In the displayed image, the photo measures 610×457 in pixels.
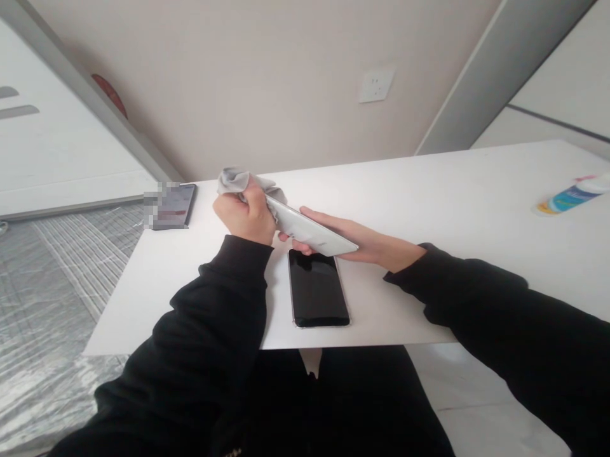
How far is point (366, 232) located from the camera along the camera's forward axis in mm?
240

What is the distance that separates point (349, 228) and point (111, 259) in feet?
2.29

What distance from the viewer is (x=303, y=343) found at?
0.23 metres

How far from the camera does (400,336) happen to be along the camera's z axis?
0.779ft

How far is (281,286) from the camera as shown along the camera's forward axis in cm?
28.7

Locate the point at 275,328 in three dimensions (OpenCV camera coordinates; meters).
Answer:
(-0.038, 0.169, 0.250)

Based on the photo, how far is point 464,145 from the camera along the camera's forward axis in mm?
753

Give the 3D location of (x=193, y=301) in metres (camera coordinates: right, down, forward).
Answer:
(-0.122, 0.105, 0.204)

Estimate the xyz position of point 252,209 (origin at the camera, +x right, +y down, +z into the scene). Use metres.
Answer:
(-0.056, -0.027, 0.210)

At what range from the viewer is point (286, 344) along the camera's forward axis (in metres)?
0.24

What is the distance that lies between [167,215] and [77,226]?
58.7 cm

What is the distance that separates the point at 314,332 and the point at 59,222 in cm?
103.3

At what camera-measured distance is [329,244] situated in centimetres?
24.8

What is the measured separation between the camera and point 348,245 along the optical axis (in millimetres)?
234

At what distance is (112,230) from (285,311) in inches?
28.59

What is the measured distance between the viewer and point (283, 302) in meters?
0.27
